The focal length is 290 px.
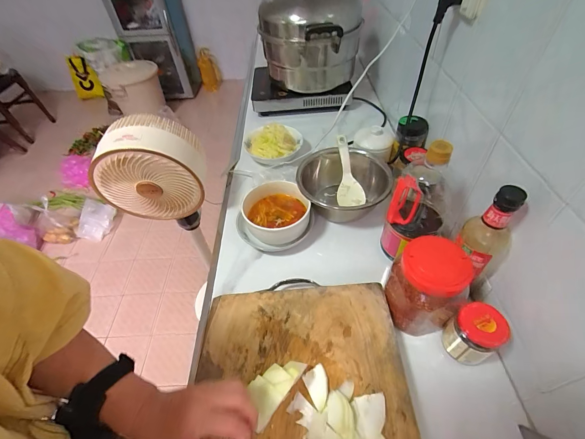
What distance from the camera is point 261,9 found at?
0.804 metres

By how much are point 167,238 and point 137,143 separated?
106.5cm

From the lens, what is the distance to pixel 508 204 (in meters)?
0.378

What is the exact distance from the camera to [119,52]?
2197mm

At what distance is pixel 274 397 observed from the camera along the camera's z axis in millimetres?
373

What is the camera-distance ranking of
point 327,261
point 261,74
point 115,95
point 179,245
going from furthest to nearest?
point 115,95, point 179,245, point 261,74, point 327,261

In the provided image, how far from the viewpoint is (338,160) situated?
2.504ft

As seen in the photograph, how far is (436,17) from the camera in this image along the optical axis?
50.8 cm

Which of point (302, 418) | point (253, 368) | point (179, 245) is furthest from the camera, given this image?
point (179, 245)

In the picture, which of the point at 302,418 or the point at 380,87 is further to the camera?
the point at 380,87

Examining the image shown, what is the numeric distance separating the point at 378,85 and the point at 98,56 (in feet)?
6.600

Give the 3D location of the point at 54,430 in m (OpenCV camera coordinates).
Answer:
(-0.256, 0.227, 0.315)

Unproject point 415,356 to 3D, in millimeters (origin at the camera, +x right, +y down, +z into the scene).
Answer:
(206, 228, 487)

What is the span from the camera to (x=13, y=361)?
0.865ft

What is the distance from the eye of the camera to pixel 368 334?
468 millimetres

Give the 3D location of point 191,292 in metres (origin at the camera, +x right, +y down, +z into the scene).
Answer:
(-0.471, 0.339, 1.359)

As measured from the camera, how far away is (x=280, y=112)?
99.3 centimetres

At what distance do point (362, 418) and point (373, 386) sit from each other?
4.7 cm

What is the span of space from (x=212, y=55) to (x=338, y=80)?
75.37 inches

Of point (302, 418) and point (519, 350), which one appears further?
point (519, 350)

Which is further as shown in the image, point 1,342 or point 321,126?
point 321,126

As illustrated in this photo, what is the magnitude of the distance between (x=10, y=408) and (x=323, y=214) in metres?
0.551

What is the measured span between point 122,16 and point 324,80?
6.493 feet
